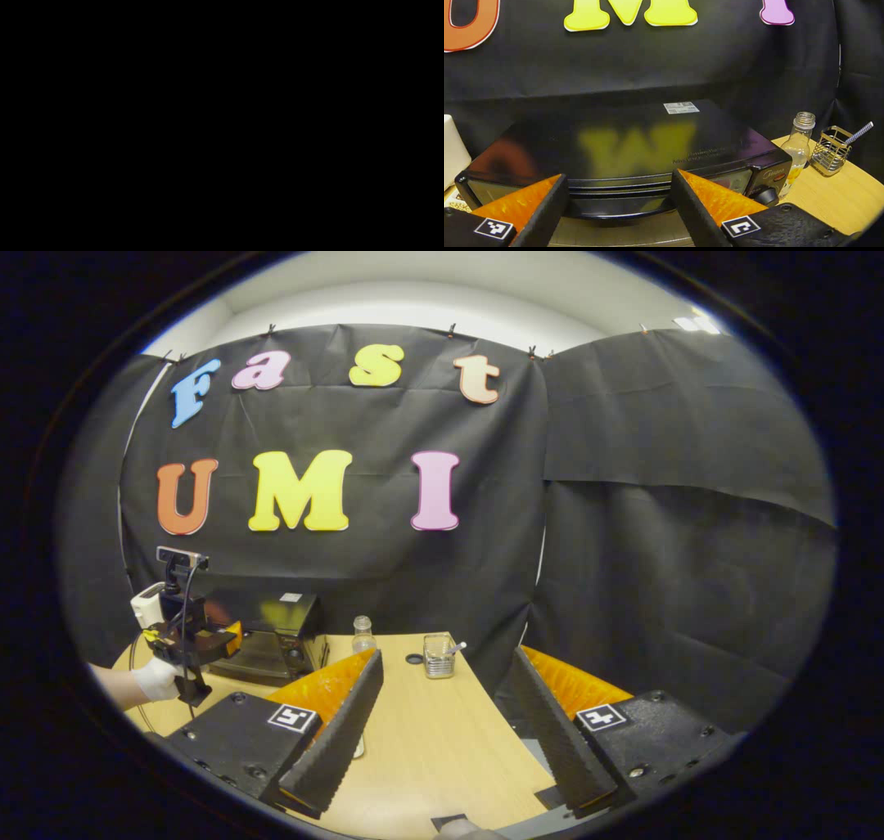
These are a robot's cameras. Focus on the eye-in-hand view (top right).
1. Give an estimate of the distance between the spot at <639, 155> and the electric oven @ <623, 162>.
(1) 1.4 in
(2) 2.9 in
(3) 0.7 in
(3)
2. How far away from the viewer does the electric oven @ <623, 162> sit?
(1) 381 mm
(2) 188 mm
(2)
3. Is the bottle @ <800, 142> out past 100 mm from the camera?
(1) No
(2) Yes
(2)
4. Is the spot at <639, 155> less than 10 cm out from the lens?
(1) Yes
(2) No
(2)
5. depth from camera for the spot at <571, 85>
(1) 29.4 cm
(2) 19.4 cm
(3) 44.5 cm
(3)
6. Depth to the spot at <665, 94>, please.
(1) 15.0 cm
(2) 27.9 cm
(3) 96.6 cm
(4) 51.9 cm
(4)
